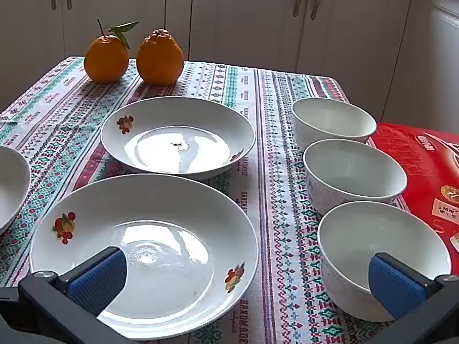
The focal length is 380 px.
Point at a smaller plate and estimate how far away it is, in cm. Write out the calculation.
Pixel: (192, 137)
Opposite edges: (102, 126), (252, 146)
Size in pixels = √((252 - 102)² + (146 - 126)²) = 151 px
Real size ≈ 18.2 cm
Distance from the camera = focal length × real size / size in pixels = 380 × 18.2 / 151 = 45.8 cm
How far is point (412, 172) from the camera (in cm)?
49.7
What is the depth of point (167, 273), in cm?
29.4
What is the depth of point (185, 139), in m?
0.47
